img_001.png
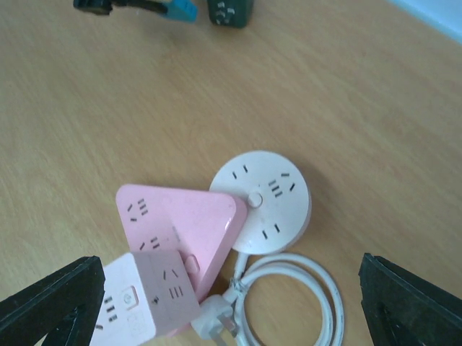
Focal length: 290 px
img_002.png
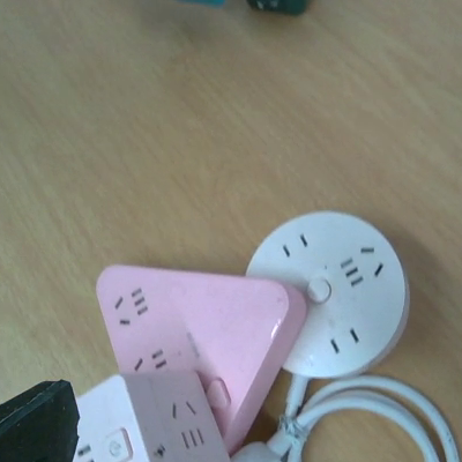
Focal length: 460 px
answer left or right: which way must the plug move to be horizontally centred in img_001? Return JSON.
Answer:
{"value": "right"}
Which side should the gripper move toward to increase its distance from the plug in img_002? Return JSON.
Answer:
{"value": "right"}
